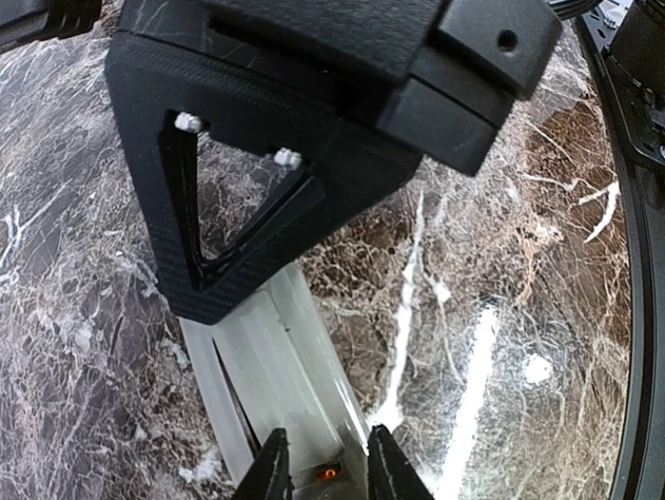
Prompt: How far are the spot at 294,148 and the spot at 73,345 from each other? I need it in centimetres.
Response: 14.3 cm

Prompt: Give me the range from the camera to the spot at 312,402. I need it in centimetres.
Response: 10.1 cm

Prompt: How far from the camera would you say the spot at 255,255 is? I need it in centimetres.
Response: 8.9 cm

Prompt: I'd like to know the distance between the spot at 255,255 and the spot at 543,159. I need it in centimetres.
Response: 16.4 cm

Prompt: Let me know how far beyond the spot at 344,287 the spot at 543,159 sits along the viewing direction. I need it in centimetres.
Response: 2.7 cm

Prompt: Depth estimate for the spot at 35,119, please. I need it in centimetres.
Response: 19.9 cm

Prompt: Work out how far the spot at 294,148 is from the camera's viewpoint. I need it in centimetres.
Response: 6.7 cm

